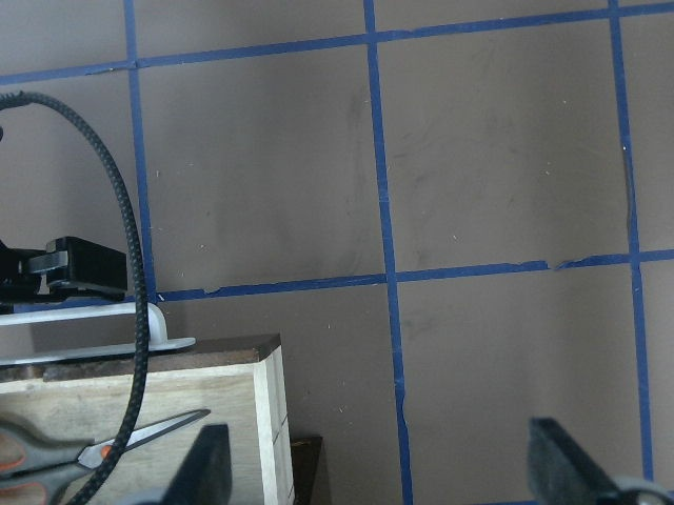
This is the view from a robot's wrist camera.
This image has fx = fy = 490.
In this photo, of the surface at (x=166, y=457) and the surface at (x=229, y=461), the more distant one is the surface at (x=166, y=457).
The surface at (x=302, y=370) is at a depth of 49.1 cm.
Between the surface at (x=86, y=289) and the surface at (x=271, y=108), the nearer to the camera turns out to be the surface at (x=86, y=289).
